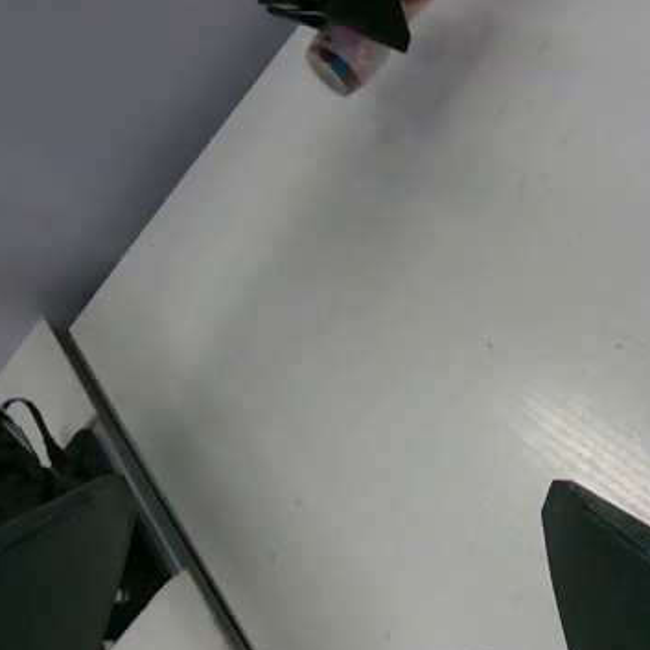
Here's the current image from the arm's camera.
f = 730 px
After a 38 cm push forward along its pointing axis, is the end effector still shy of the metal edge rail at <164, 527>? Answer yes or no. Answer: No
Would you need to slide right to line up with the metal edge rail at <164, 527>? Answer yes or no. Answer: No
